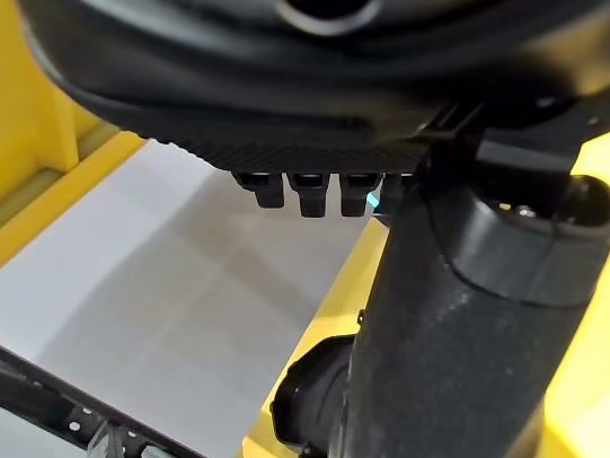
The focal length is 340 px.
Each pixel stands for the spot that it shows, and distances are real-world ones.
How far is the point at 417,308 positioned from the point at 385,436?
0.126 ft

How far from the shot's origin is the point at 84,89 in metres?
0.06

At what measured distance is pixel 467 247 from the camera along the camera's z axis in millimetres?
64

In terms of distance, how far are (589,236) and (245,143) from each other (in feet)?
0.23

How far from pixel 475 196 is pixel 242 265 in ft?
2.71

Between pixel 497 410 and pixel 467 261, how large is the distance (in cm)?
3.8

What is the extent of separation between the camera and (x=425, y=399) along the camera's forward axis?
0.08 meters

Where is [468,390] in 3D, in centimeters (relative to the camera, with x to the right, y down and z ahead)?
(3.7, 3.7, 7.4)

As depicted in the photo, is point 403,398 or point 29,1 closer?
point 29,1

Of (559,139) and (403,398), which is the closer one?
(559,139)

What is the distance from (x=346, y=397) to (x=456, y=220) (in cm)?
6.3

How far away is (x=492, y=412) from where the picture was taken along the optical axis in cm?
7.4

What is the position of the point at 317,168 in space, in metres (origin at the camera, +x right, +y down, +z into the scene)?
(0.003, -0.015, 0.087)

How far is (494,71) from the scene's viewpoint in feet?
0.17

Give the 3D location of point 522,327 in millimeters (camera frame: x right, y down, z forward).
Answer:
(45, 21, 67)

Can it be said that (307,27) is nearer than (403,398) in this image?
Yes

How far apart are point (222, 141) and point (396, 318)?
0.182 feet

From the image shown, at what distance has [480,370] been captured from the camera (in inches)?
2.82

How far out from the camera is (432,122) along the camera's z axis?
0.06 meters

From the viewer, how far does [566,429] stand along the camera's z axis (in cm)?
17.8

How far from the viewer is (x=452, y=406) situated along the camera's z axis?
0.08m
